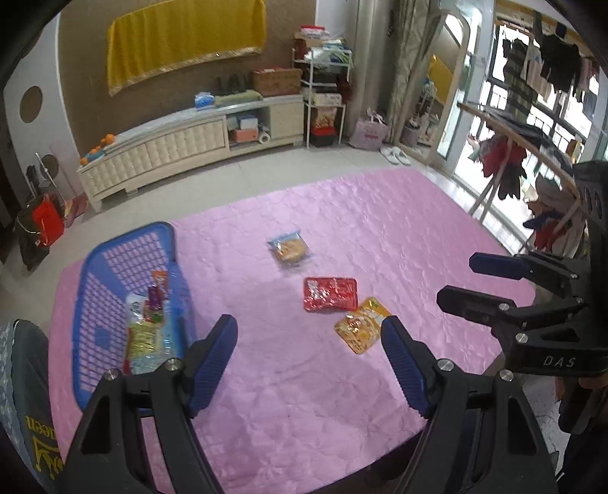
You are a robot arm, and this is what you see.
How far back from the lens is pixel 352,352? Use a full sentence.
Measured from the camera, pixel 352,352 is 31.3 centimeters away.
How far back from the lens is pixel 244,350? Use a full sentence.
Measured from the camera, pixel 244,350 is 30.8 centimeters away.
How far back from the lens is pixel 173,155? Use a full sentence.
Measured from the camera, pixel 173,155 is 124.9 centimeters away.
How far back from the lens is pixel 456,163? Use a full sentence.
Measured from the camera, pixel 456,163 is 153.0 centimeters away.
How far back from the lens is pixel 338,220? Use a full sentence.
Measured from the camera, pixel 338,220 is 49.4 centimeters away.
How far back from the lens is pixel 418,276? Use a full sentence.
Measured from the camera, pixel 418,276 is 40.5 centimeters away.
